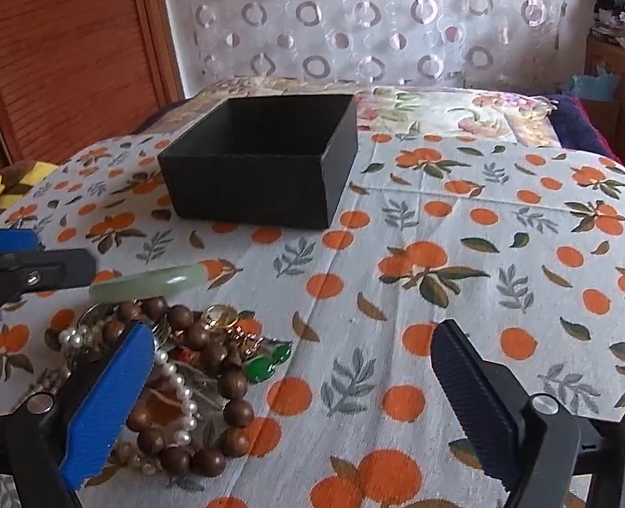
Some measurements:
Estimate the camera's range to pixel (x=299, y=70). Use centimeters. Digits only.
205.4
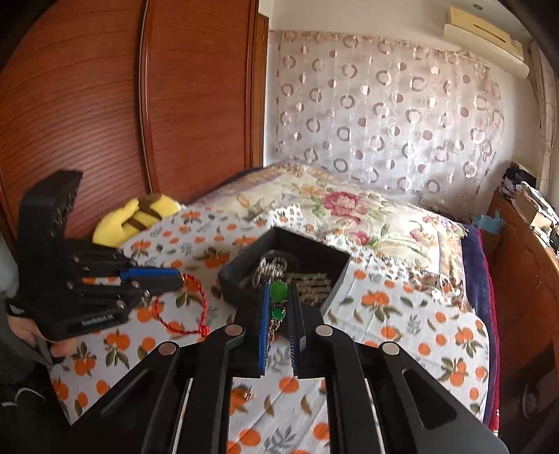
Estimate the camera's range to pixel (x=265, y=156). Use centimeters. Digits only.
239.9
